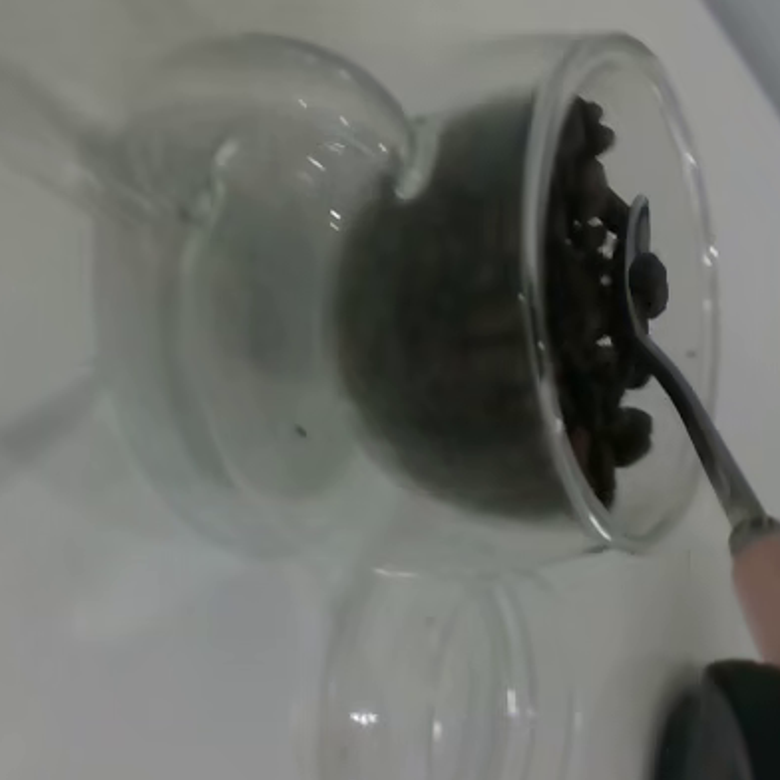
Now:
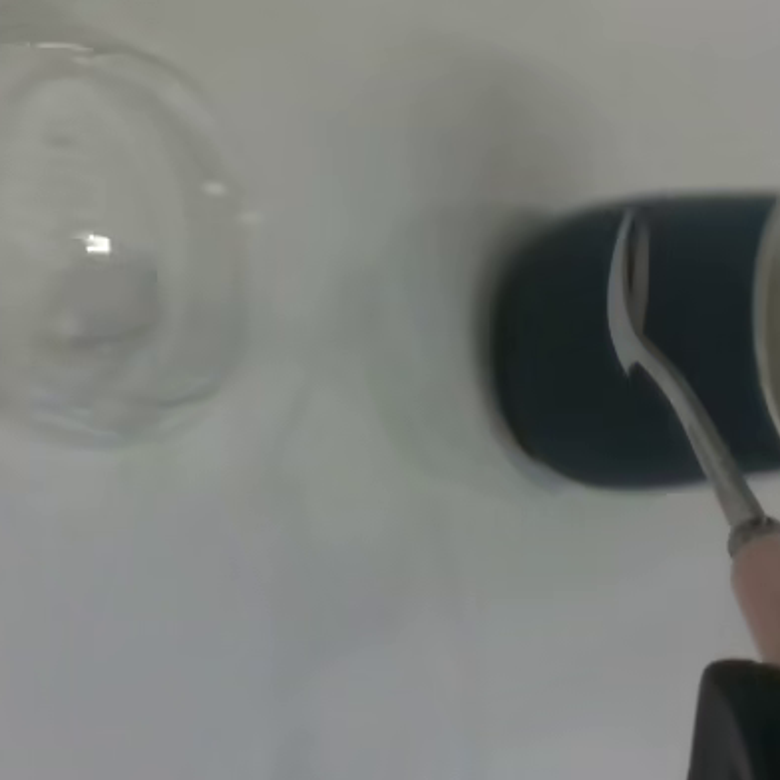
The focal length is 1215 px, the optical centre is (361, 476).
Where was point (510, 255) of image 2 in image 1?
[664, 705]
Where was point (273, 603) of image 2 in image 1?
out of view
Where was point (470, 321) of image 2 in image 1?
[636, 769]
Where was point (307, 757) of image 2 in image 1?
out of view
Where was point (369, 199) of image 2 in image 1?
[583, 660]
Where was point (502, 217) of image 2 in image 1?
[661, 670]
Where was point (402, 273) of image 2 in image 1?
[598, 727]
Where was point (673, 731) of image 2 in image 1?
out of view
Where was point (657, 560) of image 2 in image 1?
out of view
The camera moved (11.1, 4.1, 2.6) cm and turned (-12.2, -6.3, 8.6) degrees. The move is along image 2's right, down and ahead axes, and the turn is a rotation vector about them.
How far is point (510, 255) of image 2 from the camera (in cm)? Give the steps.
Match in image 1: (664, 705)
Lens distortion: small
With the camera's turn undone = (664, 705) rotated by (12.2, 6.3, -8.6) degrees = (818, 389)
Disparity in x = 818 - 510 = 308 px
Pixels from centre = 818 - 361 = 457 px
Depth = (focal length * move right - pixels from centre * move ahead) / disparity = (1215 * 11.1 - 457 * 2.6) / 308 = (13486.5 - 1188.2) / 308 = 12298.3 / 308 = 39.9 cm
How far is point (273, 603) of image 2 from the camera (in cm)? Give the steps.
Match in image 1: out of view, so can't triangulate
Depth ~ 31.6 cm
